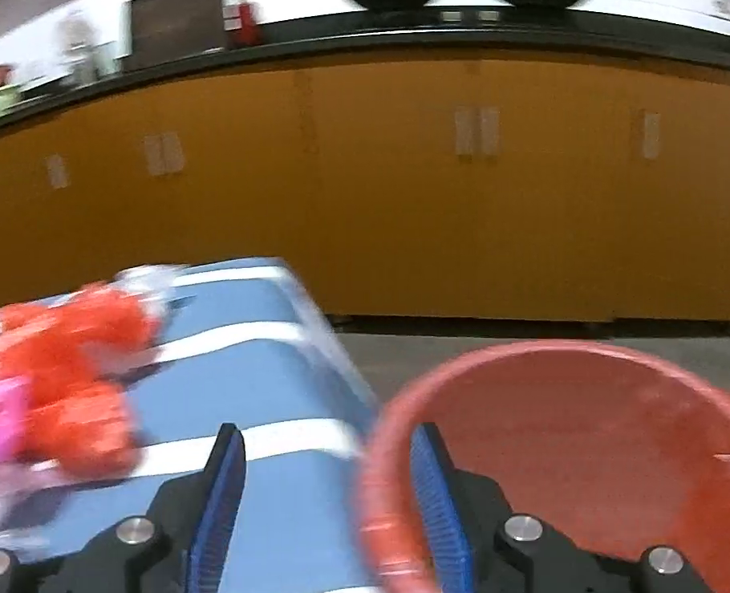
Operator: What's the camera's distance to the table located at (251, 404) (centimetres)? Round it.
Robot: 34 centimetres
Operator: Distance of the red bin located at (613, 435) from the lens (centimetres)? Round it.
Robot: 37 centimetres
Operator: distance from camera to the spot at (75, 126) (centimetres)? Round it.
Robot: 116 centimetres
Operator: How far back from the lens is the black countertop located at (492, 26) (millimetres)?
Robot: 935 millimetres
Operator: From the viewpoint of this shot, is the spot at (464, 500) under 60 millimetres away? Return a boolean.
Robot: false
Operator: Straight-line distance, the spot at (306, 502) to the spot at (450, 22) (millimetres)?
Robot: 1102 millimetres
